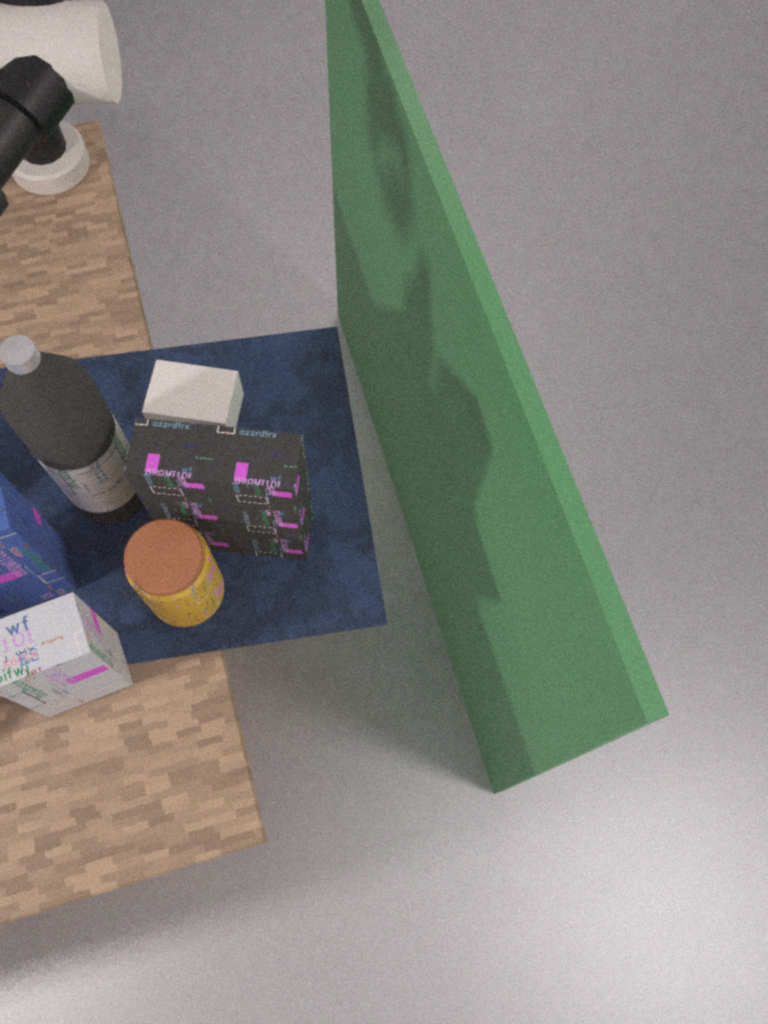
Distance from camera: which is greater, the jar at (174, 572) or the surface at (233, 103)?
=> The surface at (233, 103)
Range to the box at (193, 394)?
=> Around 103 cm
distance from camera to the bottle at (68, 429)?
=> Around 82 cm
